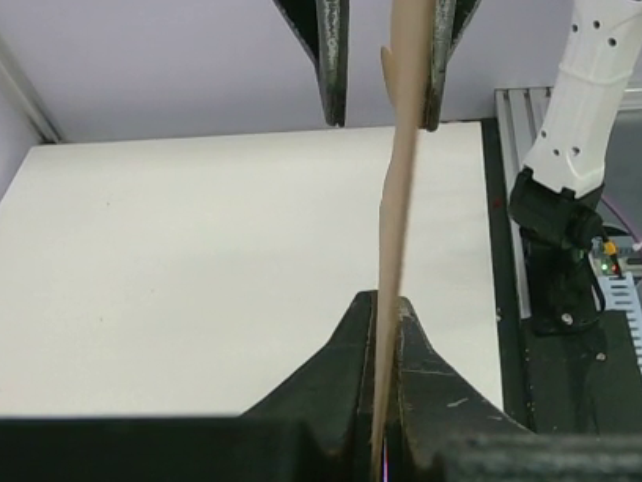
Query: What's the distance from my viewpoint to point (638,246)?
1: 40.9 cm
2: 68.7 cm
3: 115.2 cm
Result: 2
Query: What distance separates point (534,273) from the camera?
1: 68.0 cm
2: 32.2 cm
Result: 1
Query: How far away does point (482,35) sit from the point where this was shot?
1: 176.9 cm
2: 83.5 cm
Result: 2
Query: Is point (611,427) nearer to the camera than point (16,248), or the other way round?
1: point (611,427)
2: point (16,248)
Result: 1
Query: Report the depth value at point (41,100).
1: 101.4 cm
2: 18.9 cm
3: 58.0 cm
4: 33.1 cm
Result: 1
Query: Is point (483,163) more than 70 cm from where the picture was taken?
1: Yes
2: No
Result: 1
